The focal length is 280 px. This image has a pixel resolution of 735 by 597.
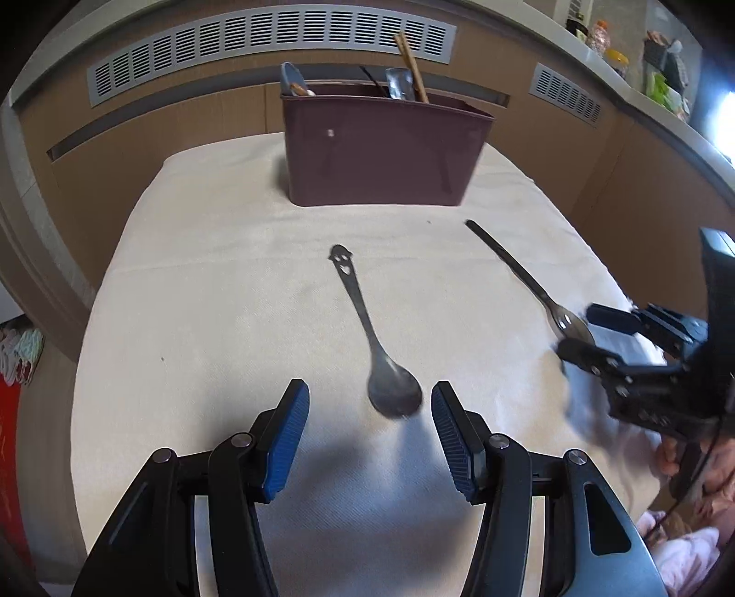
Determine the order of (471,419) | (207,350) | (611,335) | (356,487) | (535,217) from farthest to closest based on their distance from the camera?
(535,217) → (611,335) → (207,350) → (356,487) → (471,419)

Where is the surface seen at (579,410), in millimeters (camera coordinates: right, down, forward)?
(148, 70, 148)

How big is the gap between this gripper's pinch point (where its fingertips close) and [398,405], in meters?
0.026

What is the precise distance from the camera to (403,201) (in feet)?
0.842

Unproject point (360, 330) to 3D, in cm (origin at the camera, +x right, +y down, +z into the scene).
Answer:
(-0.5, 1.2, 17.1)

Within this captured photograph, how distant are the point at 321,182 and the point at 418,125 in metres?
0.096

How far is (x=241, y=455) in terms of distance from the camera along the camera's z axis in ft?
0.222

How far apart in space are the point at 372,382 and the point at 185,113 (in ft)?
1.501

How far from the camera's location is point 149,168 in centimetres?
32.1

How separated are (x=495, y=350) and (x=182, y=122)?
1.641 feet

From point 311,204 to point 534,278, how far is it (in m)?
0.210

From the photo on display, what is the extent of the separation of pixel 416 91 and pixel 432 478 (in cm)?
32.2

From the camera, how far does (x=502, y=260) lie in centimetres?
22.8

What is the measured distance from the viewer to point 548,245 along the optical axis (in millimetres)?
254

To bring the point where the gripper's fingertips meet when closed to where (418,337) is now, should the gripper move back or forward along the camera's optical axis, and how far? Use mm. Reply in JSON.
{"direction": "forward", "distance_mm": 42}

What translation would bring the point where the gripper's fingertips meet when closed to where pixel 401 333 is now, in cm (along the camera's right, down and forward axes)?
(2.0, -2.1, 4.2)

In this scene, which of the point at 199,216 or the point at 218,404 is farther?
the point at 199,216

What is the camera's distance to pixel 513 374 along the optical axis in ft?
0.531

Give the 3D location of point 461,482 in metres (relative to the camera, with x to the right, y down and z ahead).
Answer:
(0.028, 0.052, 0.071)

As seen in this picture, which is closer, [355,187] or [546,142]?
[355,187]

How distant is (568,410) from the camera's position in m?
0.148

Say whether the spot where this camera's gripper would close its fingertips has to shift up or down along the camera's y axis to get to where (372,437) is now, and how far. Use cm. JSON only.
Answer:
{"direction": "down", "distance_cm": 2.9}

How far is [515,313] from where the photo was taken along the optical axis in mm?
193

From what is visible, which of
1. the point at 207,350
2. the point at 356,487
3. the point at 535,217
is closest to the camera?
the point at 356,487

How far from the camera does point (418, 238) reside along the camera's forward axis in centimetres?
23.0

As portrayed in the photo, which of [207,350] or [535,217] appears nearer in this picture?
[207,350]

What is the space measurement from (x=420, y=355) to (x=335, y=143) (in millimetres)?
173
